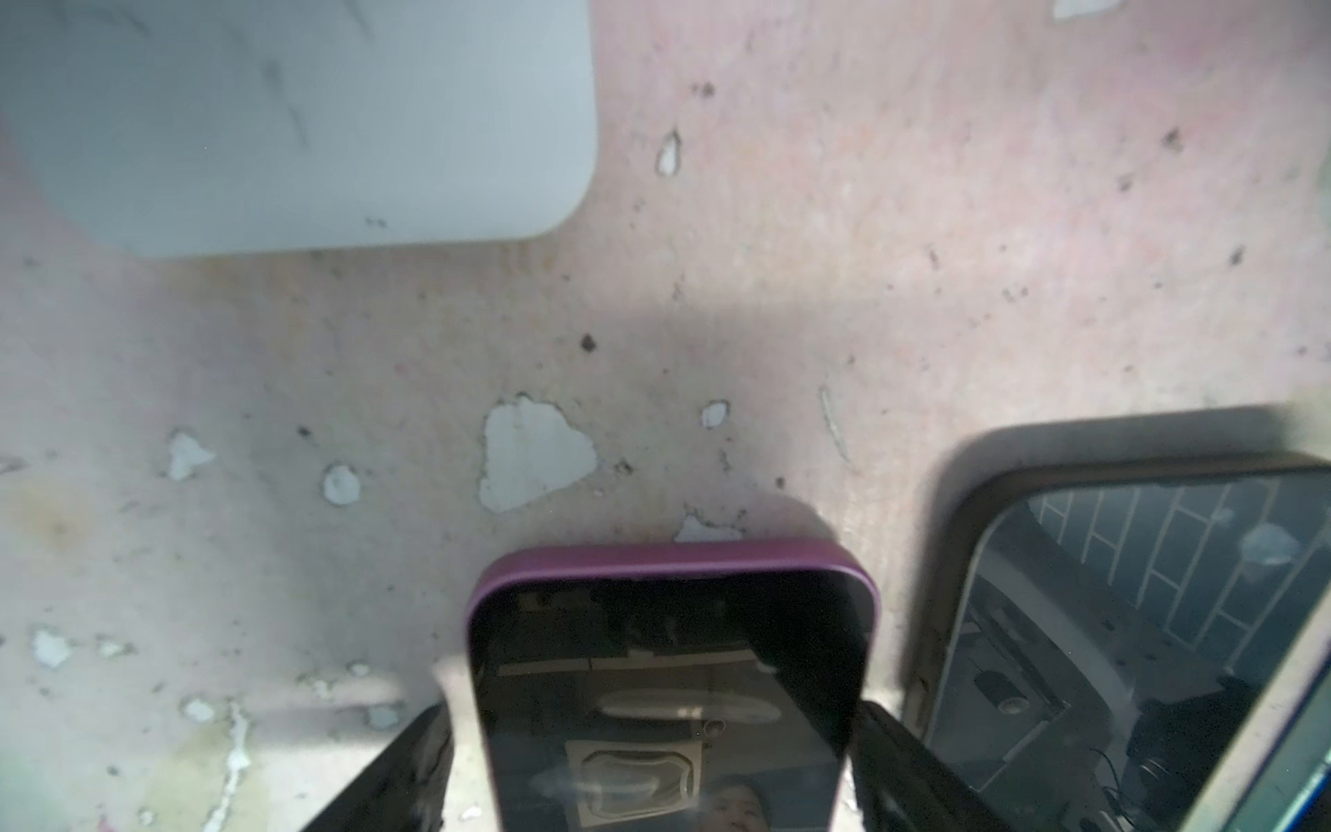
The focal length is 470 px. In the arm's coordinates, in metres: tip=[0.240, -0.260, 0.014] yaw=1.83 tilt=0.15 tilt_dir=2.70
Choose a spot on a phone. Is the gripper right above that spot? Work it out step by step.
Phone: pixel (667, 668)
Spot straight below the gripper: (651, 710)
Error right in the image ≈ 0.002 m
Error up in the image ≈ 0.018 m
Image right, in the arm's axes = (cos(yaw), sin(yaw)) = (cos(1.83), sin(1.83)) = (-0.256, 0.967)
Image up, in the arm's axes = (-sin(yaw), cos(yaw)) = (-0.967, -0.256)
Move = error right × image right + error up × image up = 0.002 × (-0.256, 0.967) + 0.018 × (-0.967, -0.256) = (-0.018, -0.003) m
Target = tip + move = (0.240, -0.260) + (-0.018, -0.003) = (0.222, -0.263) m
Length of the move = √((-0.018)² + (-0.003)²) = 0.018 m
Lined up (within 0.02 m)? 0.018 < 0.02, so yes
